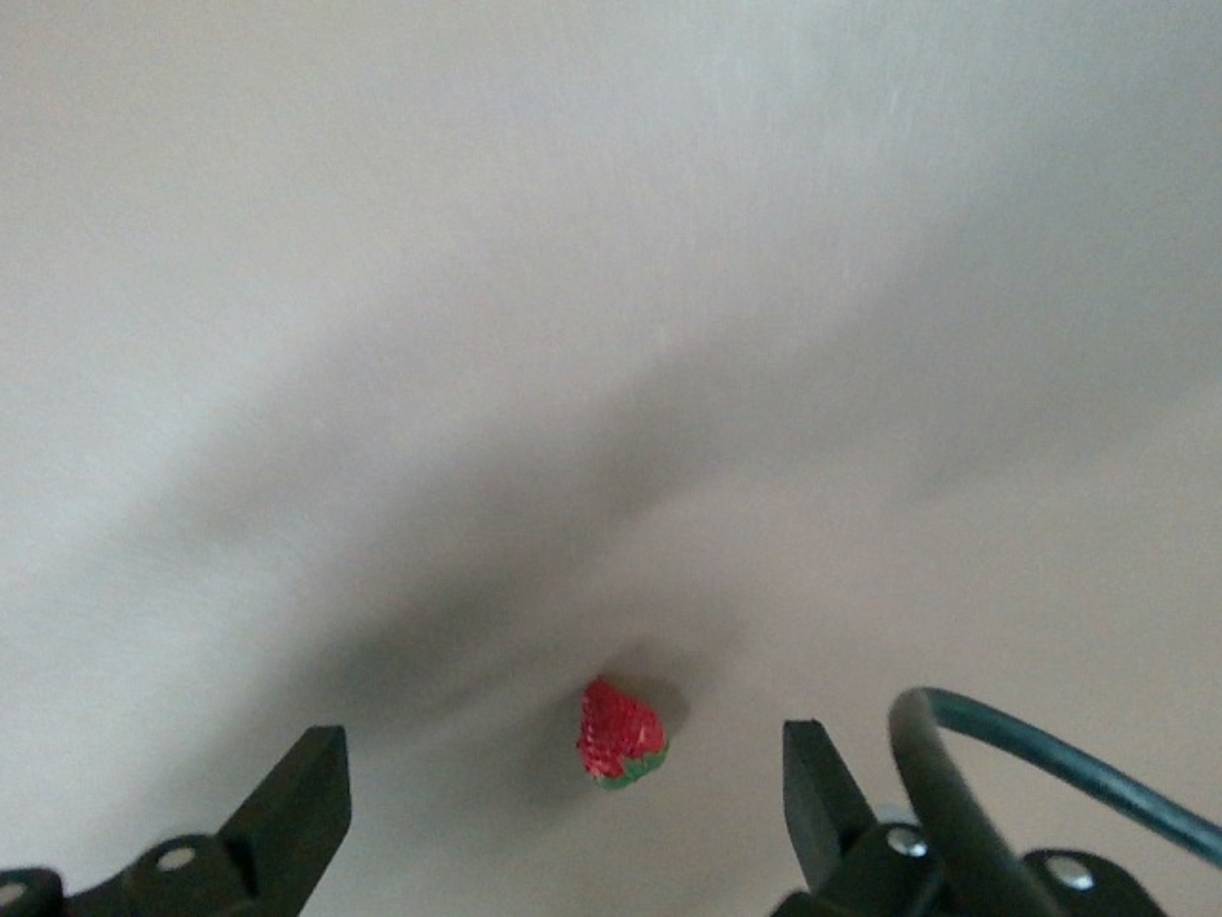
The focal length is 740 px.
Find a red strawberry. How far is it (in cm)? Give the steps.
Position in the image: (621, 744)
Endpoints: (583, 719), (657, 766)
Size in the image = √((657 − 583)² + (766 − 719)²) = 88 px
Physical size ≈ 3.1 cm
Distance = focal length × physical size ÷ size in the image = 740 × 3.1 ÷ 88 = 26.1 cm
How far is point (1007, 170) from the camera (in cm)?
22.7
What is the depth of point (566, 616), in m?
0.270
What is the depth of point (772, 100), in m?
0.224
